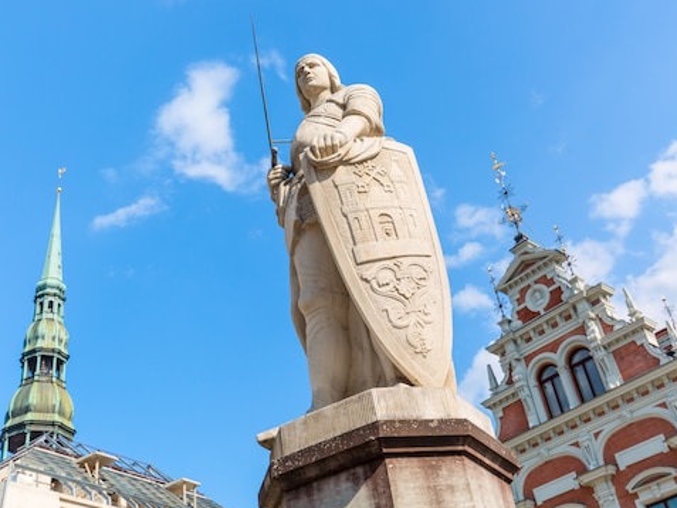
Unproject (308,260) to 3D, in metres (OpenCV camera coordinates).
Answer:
(-0.21, 0.05, 5.16)

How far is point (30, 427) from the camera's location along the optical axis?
60.5 m

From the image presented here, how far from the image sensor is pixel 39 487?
27.7 metres

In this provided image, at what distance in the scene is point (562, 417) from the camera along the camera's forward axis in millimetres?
22289

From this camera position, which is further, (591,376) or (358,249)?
(591,376)

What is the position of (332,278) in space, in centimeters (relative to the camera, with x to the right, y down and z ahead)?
(-4, 17, 507)

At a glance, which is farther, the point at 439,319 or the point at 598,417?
the point at 598,417

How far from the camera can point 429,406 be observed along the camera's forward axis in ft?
14.0

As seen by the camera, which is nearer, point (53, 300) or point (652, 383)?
point (652, 383)

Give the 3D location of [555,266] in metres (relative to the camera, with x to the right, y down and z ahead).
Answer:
(7.54, 0.42, 25.25)

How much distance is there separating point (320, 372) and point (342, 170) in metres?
1.42

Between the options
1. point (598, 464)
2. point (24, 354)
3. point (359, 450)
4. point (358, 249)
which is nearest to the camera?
point (359, 450)

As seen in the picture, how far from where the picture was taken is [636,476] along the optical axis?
20300 millimetres

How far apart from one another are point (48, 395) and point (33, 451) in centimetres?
3160

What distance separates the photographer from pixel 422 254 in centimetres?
488

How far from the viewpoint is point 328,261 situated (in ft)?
16.8

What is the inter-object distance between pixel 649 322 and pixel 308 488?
20.6 meters

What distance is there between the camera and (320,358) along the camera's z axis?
4891 millimetres

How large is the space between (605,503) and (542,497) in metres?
2.02

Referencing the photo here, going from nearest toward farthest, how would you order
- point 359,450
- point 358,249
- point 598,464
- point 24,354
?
1. point 359,450
2. point 358,249
3. point 598,464
4. point 24,354

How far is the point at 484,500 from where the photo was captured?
4.03m

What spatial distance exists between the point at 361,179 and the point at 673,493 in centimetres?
1839

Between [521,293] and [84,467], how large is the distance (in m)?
22.6
